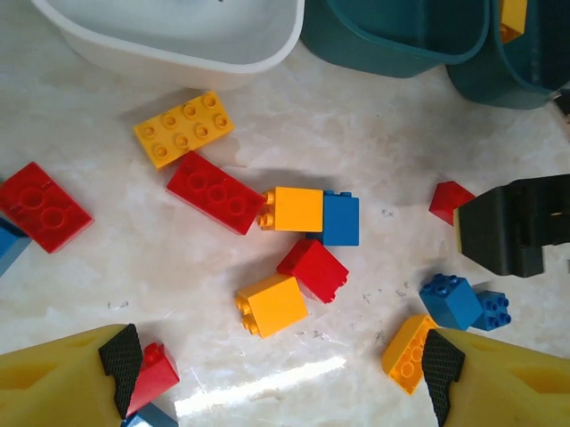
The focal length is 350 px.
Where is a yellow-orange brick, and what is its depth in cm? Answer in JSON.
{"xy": [403, 355], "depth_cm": 29.6}
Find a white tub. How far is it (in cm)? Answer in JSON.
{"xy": [215, 44], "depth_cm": 27.2}
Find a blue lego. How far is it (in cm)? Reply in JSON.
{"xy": [341, 209], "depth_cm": 27.1}
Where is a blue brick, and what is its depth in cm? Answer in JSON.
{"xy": [450, 300], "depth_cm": 30.5}
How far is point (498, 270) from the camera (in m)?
0.233
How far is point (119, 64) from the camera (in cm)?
22.2
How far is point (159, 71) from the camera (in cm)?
22.4
